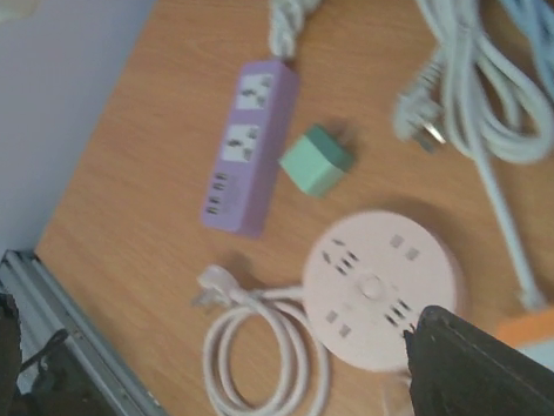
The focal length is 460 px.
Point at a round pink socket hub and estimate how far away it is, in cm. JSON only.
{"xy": [377, 288], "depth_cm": 29.3}
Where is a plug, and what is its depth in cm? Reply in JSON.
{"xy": [423, 118], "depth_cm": 30.8}
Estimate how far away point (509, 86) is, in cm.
29.2
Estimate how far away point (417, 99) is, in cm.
31.5
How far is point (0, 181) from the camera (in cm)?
64.4
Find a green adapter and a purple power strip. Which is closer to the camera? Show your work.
Green adapter: pixel (317, 161), depth ≈ 35.5 cm
Purple power strip: pixel (248, 147), depth ≈ 40.1 cm
Comparison: 35.5 < 40.1
Closer to the camera: green adapter
